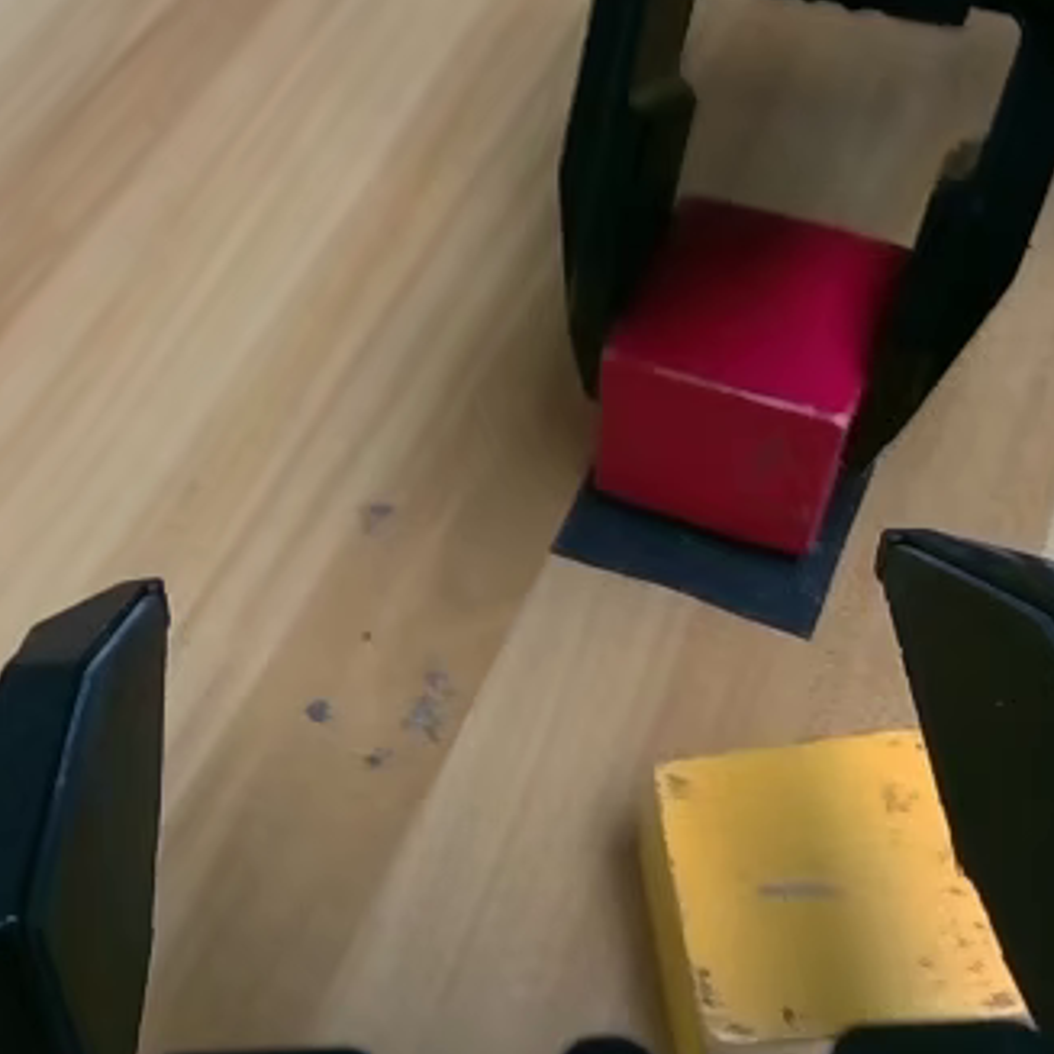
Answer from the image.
### Give me the depth of the red block.
A. 92 cm
B. 21 cm
C. 44 cm
B

### would the red block be more than 2 cm across
A. Yes
B. No
A

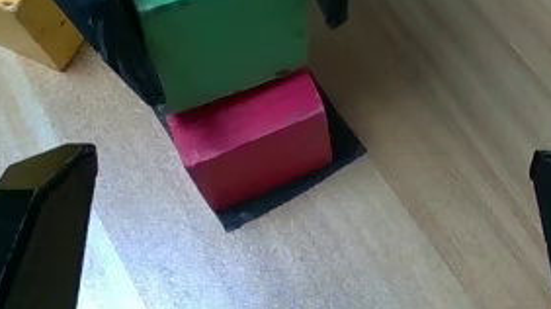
### Give me the depth of the red block.
A. 9 cm
B. 20 cm
C. 14 cm
D. 6 cm
B

